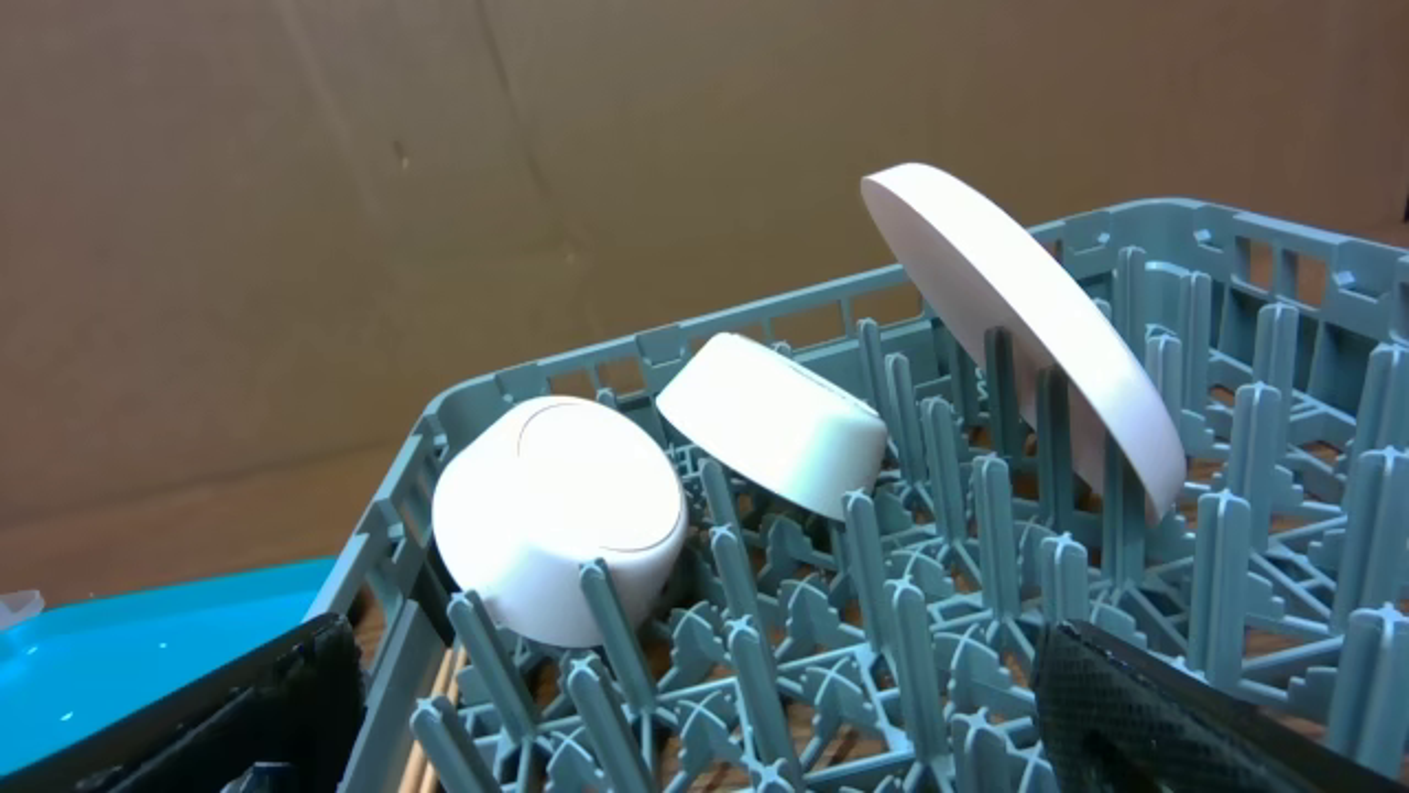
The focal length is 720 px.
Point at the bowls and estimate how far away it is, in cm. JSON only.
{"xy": [555, 523], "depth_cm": 29.0}
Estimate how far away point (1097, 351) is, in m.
0.227
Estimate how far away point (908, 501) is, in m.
0.395
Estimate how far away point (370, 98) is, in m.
0.553
